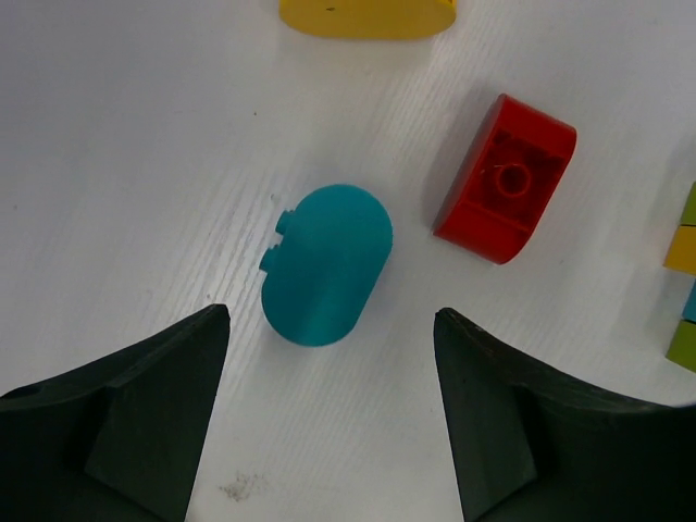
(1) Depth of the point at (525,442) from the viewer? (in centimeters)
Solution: 7.3 cm
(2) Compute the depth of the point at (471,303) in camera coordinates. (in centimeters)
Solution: 18.6 cm
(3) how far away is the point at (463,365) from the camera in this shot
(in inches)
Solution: 4.4 in
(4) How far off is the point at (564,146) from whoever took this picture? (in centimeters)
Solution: 15.8 cm
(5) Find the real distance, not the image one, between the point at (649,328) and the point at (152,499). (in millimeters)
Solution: 203 mm
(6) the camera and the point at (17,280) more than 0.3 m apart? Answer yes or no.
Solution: No
